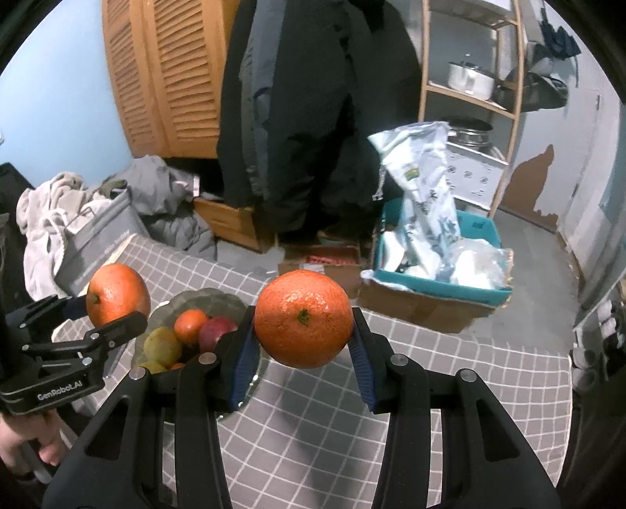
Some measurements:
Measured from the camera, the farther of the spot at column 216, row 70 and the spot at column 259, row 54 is the spot at column 216, row 70.
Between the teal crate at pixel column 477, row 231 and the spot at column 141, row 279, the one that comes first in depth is the spot at column 141, row 279.
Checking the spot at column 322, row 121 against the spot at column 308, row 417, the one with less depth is the spot at column 308, row 417.
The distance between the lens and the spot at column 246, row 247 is 102.3 centimetres.
